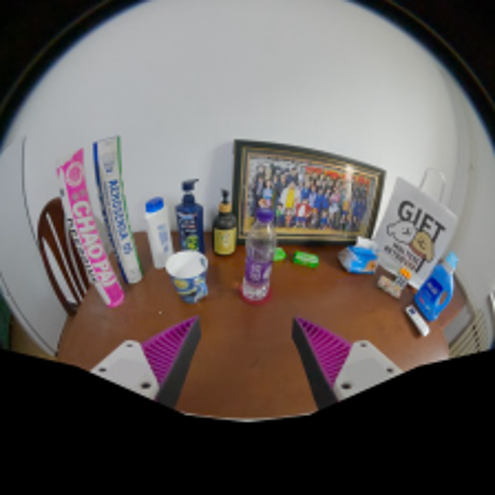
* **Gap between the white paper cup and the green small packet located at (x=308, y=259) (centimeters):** 28.6 cm
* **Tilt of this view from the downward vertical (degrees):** 55°
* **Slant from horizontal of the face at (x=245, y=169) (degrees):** 81°
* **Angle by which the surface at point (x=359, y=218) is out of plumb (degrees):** 11°
